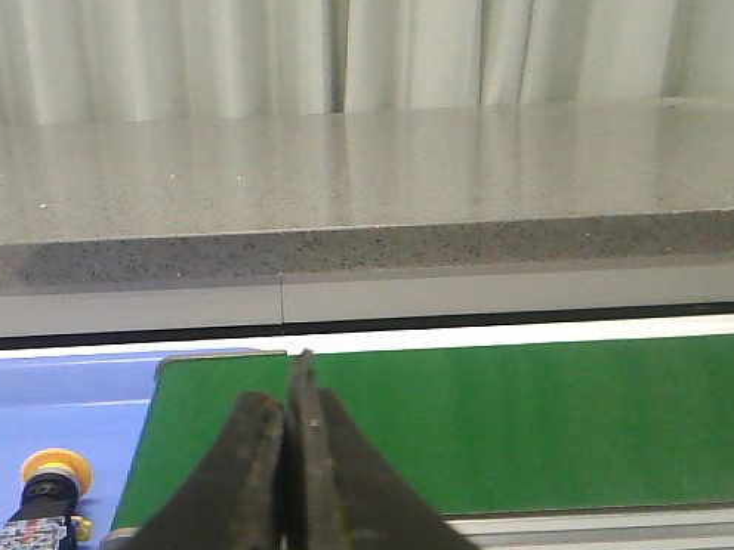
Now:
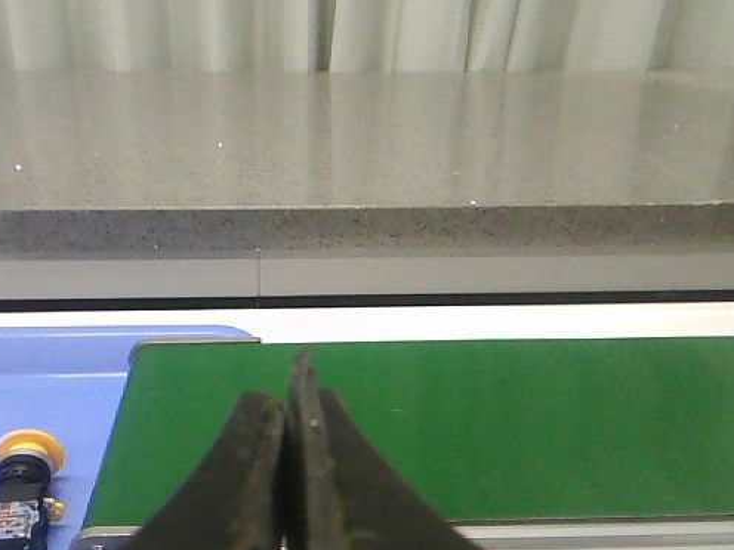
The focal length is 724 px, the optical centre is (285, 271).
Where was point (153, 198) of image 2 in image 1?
[174, 227]
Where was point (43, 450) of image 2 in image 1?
[70, 469]
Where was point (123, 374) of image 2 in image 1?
[150, 395]
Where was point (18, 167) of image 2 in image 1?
[42, 206]
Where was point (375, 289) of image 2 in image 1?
[400, 310]
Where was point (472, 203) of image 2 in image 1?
[494, 218]
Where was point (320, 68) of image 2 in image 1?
[335, 110]
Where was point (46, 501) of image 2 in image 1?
[74, 519]
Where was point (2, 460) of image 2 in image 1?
[29, 480]
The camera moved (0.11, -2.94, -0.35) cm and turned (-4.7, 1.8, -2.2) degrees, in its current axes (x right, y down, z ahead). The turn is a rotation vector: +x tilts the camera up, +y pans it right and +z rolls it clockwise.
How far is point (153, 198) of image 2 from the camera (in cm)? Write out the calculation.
In image 1: (174, 227)
Lens distortion: small
With the camera's turn undone = (174, 227) rotated by (4.7, -1.8, 2.2) degrees = (152, 162)
Shift in y = 162 - 198 = -36 px
Pixels from centre = 162 - 271 = -109 px
Depth = (focal length × move down - pixels from centre × move ahead) / shift = (724 × (-2.94) - (-109) × (-0.35)) / (-36) = (-2128.56 - 38.15) / (-36) = -2166.71 / (-36) = 60.2 cm
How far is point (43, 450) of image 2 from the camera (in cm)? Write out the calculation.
In image 1: (70, 469)
Lens distortion: small
With the camera's turn undone = (70, 469) rotated by (4.7, -1.8, 2.2) degrees = (43, 399)
Shift in y = 399 - 450 = -51 px
Pixels from centre = 399 - 271 = 128 px
Depth = (focal length × move down - pixels from centre × move ahead) / shift = (724 × (-2.94) - 128 × (-0.35)) / (-51) = (-2128.56 - (-44.8)) / (-51) = -2083.76 / (-51) = 40.9 cm
